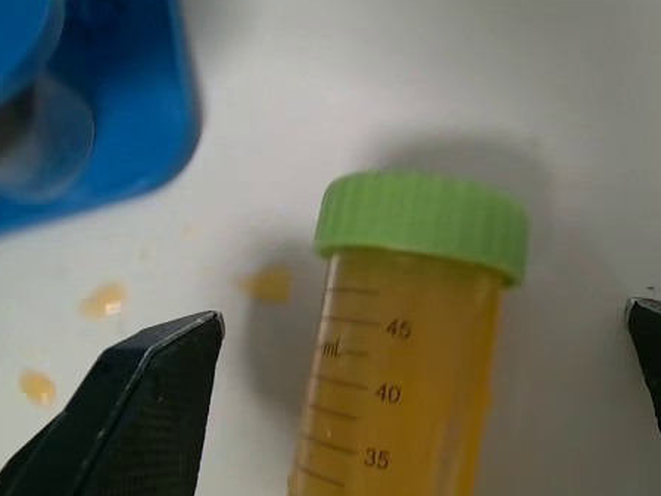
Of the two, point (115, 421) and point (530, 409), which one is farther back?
point (530, 409)

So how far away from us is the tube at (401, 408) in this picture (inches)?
3.4

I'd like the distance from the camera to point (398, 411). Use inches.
3.4

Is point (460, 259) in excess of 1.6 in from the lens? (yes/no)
yes

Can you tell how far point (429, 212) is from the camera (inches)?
3.5

